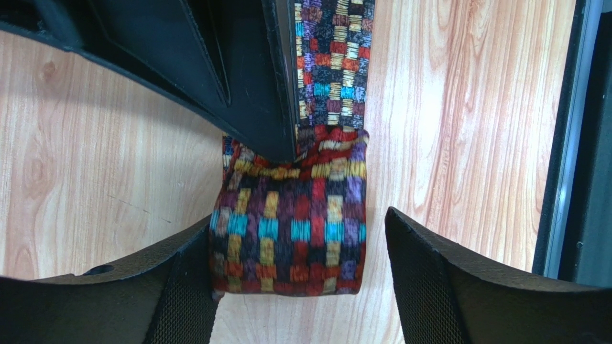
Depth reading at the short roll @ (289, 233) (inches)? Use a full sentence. The depth of the short roll @ (289, 233) is 4.3 in.
